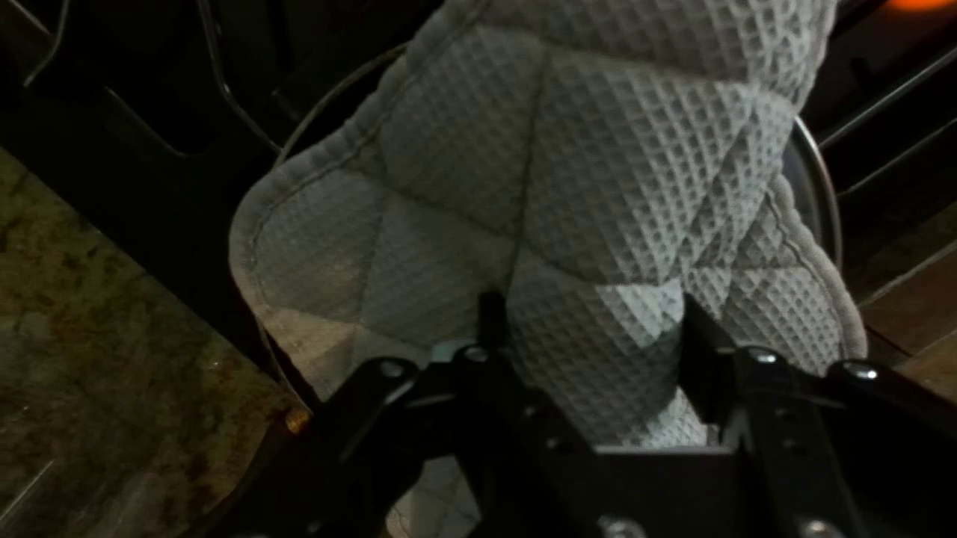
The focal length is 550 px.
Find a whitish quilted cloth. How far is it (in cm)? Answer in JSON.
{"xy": [546, 170], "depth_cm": 13.8}
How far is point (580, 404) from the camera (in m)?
0.15
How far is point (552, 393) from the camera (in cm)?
15.5
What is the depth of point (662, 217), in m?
0.14
